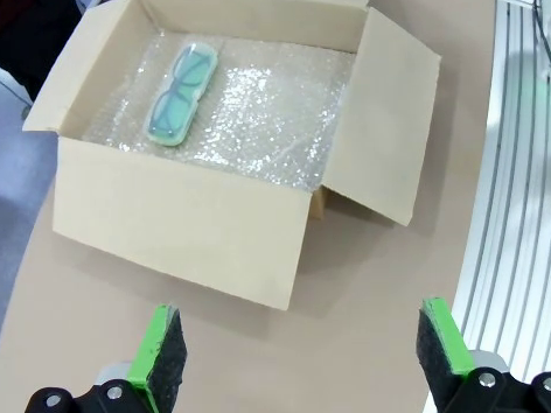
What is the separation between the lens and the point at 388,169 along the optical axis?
445 mm

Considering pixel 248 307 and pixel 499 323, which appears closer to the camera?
pixel 248 307

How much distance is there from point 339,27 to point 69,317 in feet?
1.803

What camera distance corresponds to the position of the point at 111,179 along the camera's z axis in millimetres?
488

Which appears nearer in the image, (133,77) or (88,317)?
(88,317)

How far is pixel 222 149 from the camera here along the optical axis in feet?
1.842

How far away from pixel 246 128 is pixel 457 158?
0.283 m

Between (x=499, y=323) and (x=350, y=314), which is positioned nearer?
(x=350, y=314)

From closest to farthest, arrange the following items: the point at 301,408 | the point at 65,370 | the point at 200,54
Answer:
the point at 301,408, the point at 65,370, the point at 200,54

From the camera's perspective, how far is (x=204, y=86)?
584 millimetres

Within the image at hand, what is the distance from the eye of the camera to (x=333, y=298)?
0.484 metres

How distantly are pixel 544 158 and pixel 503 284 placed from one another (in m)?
0.244

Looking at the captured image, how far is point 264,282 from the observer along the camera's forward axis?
44.5 centimetres

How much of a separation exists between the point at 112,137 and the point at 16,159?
4.971 feet

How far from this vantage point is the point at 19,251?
158.6 cm

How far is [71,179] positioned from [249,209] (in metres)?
0.254

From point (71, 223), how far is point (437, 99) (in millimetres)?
523

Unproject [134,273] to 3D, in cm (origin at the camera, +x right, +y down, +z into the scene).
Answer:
(-18.9, 8.9, 53.9)

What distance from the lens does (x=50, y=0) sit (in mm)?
893

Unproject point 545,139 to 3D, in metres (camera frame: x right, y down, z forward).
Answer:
(0.483, -0.123, 0.642)

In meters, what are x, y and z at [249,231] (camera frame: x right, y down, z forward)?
(-0.028, 0.026, 0.443)

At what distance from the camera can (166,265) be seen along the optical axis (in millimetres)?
477

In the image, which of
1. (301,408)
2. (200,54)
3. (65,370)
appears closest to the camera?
(301,408)
